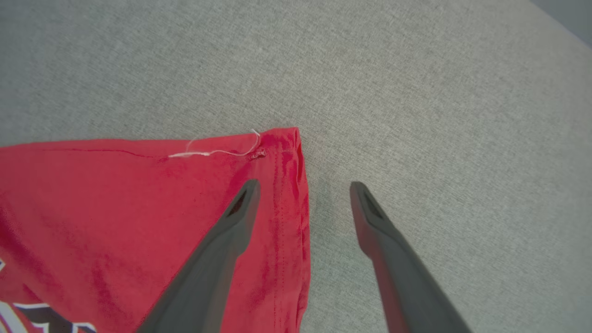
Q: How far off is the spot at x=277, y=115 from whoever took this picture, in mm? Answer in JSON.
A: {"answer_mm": 158}
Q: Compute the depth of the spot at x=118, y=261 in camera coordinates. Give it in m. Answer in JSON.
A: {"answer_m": 0.151}
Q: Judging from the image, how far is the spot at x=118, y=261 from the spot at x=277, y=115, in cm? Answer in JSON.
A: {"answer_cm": 14.7}
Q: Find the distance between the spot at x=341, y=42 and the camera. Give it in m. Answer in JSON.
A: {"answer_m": 0.162}
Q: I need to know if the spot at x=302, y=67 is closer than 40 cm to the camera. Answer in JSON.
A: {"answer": true}
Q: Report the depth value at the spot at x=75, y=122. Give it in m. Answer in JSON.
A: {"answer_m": 0.151}
